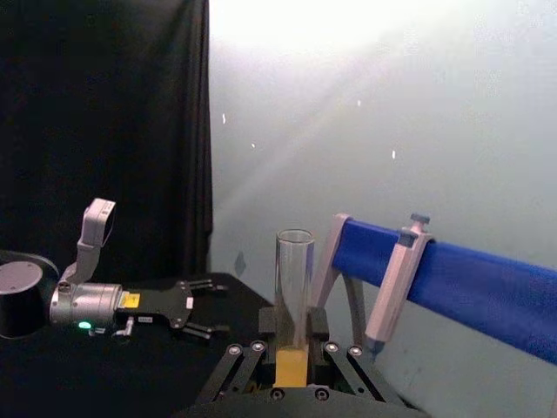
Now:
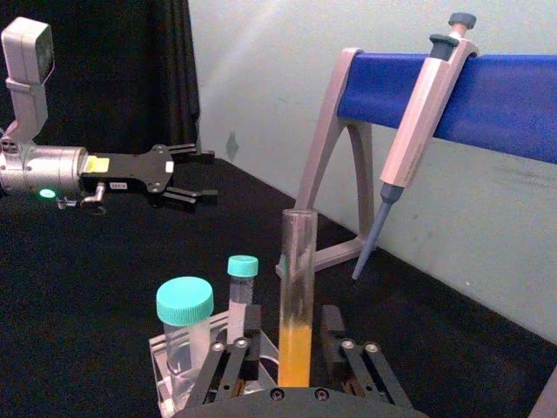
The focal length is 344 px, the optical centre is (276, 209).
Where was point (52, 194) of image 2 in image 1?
[88, 326]
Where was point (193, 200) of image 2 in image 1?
[208, 336]
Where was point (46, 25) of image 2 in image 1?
[114, 203]
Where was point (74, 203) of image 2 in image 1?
[103, 330]
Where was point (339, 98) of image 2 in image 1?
[334, 254]
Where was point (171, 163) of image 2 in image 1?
[191, 299]
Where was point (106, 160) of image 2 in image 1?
[137, 296]
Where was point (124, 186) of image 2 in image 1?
[150, 320]
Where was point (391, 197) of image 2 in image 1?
[375, 349]
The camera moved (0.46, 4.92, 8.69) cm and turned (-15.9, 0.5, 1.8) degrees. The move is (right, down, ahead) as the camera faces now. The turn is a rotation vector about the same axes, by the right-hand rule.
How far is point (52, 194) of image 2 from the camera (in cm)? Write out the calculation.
Match in image 1: (88, 326)
Lens distortion: small
With the camera's turn undone = (88, 326) rotated by (15.9, -0.5, -1.8) degrees = (97, 232)
Disparity in x = 97 - 52 = 45 px
Pixels from centre = 97 - 276 = -179 px
Depth = (focal length * move right - pixels from centre * move ahead) / disparity = (344 * 0.46 - (-179) * 8.69) / 45 = (158.24 - (-1555.51)) / 45 = 1713.75 / 45 = 38.1 cm
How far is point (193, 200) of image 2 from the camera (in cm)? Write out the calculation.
Match in image 1: (208, 336)
Lens distortion: small
With the camera's turn undone = (208, 336) rotated by (15.9, -0.5, -1.8) degrees = (211, 237)
Disparity in y = 237 - 200 = 37 px
Pixels from centre = 237 - 209 = 28 px
Depth = (focal length * move down - pixels from centre * move ahead) / disparity = (344 * 4.92 - 28 * 8.69) / 37 = (1692.48 - 243.32) / 37 = 1449.16 / 37 = 39.2 cm
